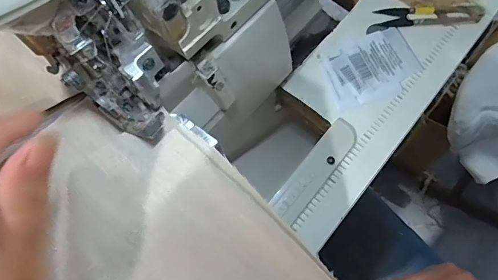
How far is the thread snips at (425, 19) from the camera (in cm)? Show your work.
Opposite edges: (369, 25), (483, 14)
Actual size ≈ 11.0 cm
Size in the image = √((483 − 369)² + (25 − 14)²) = 115 px
Focal length ≈ 400 px
Depth = focal length × actual size ÷ size in the image = 400 × 11.0 ÷ 115 = 38.3 cm
